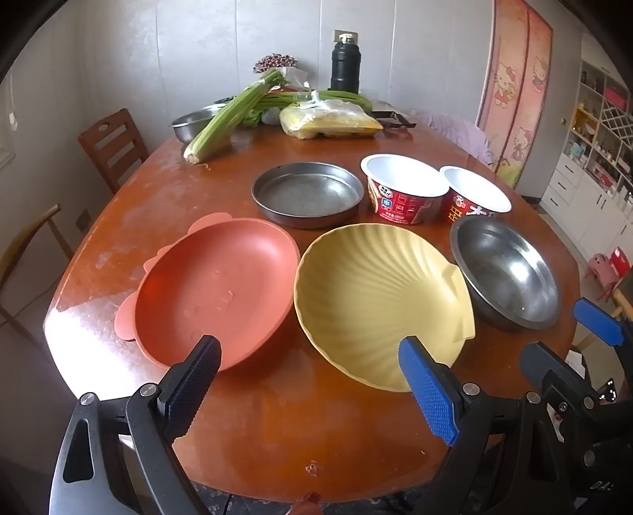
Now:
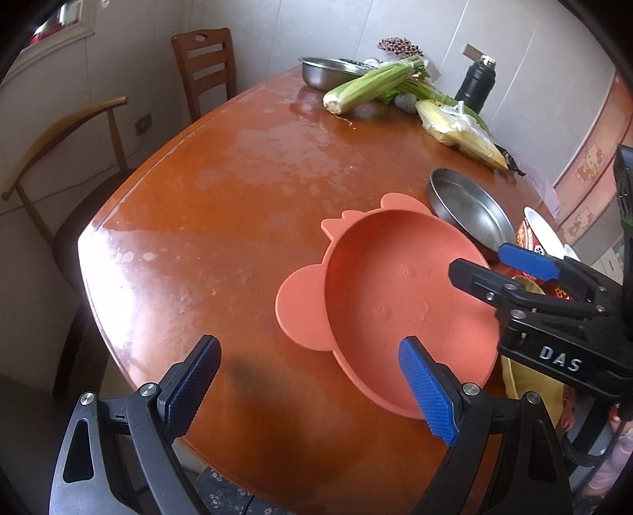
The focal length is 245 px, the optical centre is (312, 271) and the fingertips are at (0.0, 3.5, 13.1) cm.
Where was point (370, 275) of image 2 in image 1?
[187, 286]
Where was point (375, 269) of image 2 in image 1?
[191, 280]
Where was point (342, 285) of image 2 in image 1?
[162, 302]
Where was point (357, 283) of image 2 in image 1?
[175, 296]
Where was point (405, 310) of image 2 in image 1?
[212, 303]
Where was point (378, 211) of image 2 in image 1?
[183, 238]
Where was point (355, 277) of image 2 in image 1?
[174, 292]
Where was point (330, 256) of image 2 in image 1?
[142, 286]
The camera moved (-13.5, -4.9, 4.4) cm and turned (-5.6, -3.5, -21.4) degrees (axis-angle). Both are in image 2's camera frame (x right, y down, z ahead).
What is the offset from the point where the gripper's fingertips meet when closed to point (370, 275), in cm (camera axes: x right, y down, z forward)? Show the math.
In image 1: (187, 286)
Lens distortion: too large to triangulate
Depth: about 16.2 cm
Right of the camera = (x - centre x) * depth / focal length = (370 - 312) * 16.2 / 245 = 3.8 cm
Down from the camera = (y - centre y) * depth / focal length = (275 - 271) * 16.2 / 245 = 0.3 cm
Offset = (right, down, depth) - fingertips = (3.8, 0.3, 16.2) - (0.0, 3.5, 13.1) = (3.8, -3.2, 3.1) cm
If I closed now, would that point be between the fingertips? no
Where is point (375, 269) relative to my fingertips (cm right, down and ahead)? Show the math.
In image 1: (191, 280)
Lens distortion: too large to triangulate
Depth: about 16.6 cm
Right of the camera = (x - centre x) * depth / focal length = (375 - 312) * 16.6 / 245 = 4.3 cm
Down from the camera = (y - centre y) * depth / focal length = (269 - 271) * 16.6 / 245 = -0.1 cm
Offset = (right, down, depth) - fingertips = (4.3, -0.1, 16.6) - (0.0, 3.5, 13.1) = (4.3, -3.6, 3.5) cm
If I closed now, would that point be between the fingertips? no
